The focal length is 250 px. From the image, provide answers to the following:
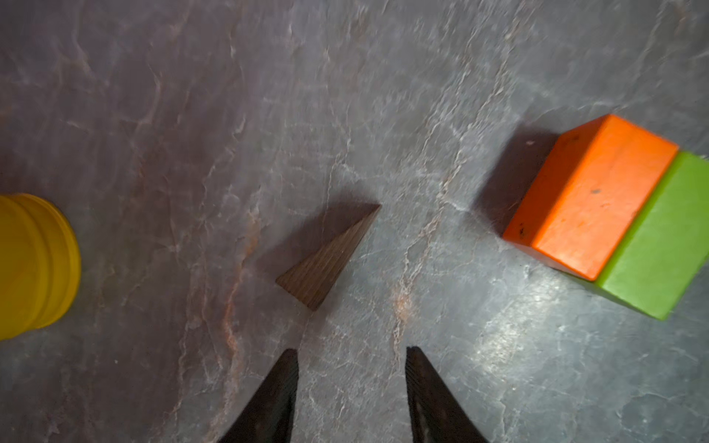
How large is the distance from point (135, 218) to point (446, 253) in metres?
0.20

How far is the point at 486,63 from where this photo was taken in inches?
5.30

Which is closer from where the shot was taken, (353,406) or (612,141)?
(612,141)

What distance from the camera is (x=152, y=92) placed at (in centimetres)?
16.3

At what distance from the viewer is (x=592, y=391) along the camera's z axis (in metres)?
0.13

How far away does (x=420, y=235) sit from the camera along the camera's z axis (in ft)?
0.47

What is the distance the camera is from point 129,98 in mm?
166

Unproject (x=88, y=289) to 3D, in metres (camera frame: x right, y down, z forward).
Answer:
(-0.187, 0.046, 0.177)

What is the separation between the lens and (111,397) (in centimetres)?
17.8

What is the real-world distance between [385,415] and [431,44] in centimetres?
20.4

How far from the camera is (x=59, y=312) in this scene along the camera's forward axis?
17.5cm

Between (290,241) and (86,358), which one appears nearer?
(290,241)

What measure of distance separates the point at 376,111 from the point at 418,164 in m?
0.04

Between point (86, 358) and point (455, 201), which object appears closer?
point (455, 201)

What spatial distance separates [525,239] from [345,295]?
9.7 centimetres

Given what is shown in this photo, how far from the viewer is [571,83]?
0.13m

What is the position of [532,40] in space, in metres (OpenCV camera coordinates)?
(0.095, -0.089, 0.131)
